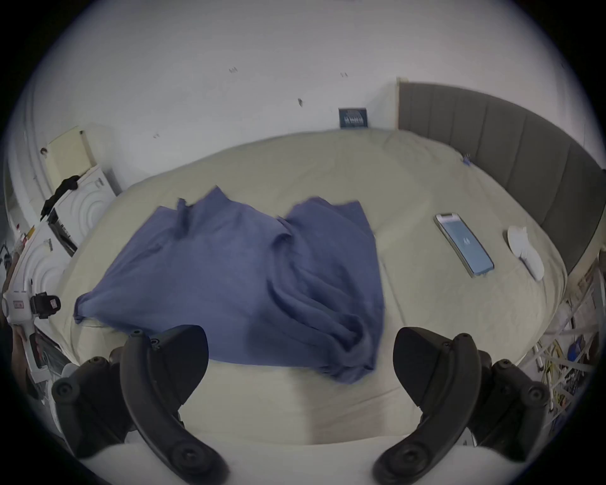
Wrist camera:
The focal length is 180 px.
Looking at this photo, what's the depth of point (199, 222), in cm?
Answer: 34.3
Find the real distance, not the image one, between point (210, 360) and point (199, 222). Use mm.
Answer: 277
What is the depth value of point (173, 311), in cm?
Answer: 21.7
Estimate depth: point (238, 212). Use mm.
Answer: 341
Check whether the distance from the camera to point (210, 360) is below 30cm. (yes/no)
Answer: Yes.
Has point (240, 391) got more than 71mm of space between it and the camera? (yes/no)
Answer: Yes.
